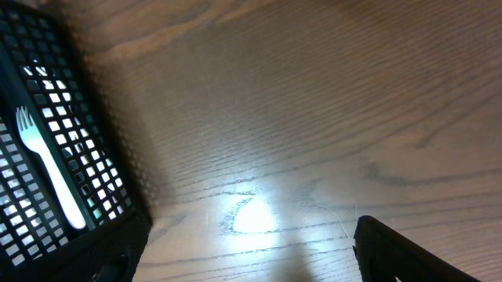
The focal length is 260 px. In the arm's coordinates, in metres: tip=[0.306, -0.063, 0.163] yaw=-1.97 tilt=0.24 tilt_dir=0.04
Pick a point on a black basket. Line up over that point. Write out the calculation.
Black basket: pixel (37, 57)
Going straight down, the gripper lands at: (267, 137)
Offset right in the picture ≈ -0.198 m
Offset up in the picture ≈ 0.077 m
Picture right, in the arm's axes = (cos(yaw), sin(yaw)) = (cos(-1.97), sin(-1.97)) = (-0.389, -0.921)
Picture up, in the arm's axes = (-sin(yaw), cos(yaw)) = (0.921, -0.389)
Move = offset right × picture right + offset up × picture up = -0.198 × (-0.389, -0.921) + 0.077 × (0.921, -0.389) = (0.148, 0.152) m
Goal = tip + move = (0.306, -0.063) + (0.148, 0.152) = (0.454, 0.089) m
Distance to move = √(0.148² + 0.152²) = 0.212 m
Lined up to begin with (within 0.02 m)? 0.212 ≥ 0.02, so no
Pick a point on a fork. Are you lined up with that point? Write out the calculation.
Fork: pixel (32, 139)
Going straight down, the gripper lands at: (267, 137)
Offset right in the picture ≈ -0.261 m
Offset up in the picture ≈ -0.006 m
Picture right, in the arm's axes = (cos(yaw), sin(yaw)) = (cos(-1.97), sin(-1.97)) = (-0.389, -0.921)
Picture up, in the arm's axes = (-sin(yaw), cos(yaw)) = (0.921, -0.389)
Move = offset right × picture right + offset up × picture up = -0.261 × (-0.389, -0.921) + (-0.006) × (0.921, -0.389) = (0.096, 0.243) m
Goal = tip + move = (0.306, -0.063) + (0.096, 0.243) = (0.402, 0.180) m
Distance to move = √(0.096² + 0.243²) = 0.261 m
Lined up (within 0.02 m)? 0.261 ≥ 0.02, so no
